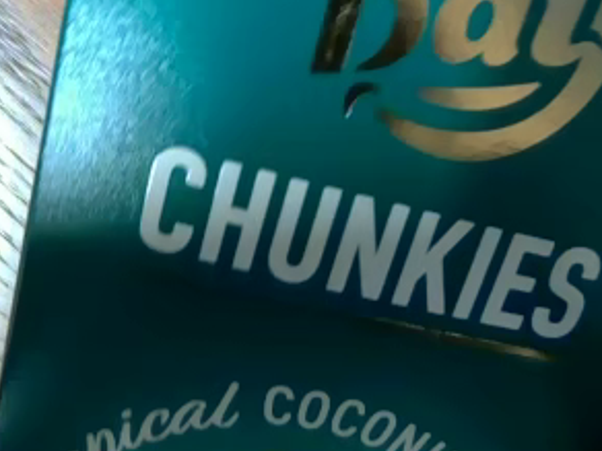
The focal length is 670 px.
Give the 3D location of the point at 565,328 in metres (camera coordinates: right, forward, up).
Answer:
(0.030, 0.078, -0.012)

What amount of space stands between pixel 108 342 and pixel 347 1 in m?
0.04

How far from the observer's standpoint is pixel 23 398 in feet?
0.25

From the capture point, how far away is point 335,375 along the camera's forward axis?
7.8cm

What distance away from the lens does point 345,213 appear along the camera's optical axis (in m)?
0.07

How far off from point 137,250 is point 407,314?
3.1 centimetres

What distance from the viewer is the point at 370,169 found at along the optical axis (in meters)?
0.07

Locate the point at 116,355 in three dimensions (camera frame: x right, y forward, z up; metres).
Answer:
(-0.021, 0.075, -0.015)

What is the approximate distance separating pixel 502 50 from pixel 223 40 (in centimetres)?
2.8

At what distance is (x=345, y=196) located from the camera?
0.07 metres

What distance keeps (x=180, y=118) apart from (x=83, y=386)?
0.03m

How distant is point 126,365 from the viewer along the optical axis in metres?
0.08

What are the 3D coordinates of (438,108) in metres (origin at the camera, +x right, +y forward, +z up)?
(0.014, 0.069, 0.012)

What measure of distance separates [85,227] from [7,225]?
5.3 cm

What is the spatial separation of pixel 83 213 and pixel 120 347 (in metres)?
0.02

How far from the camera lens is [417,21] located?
66 mm

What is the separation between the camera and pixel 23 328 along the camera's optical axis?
74mm

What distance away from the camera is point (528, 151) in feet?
0.23
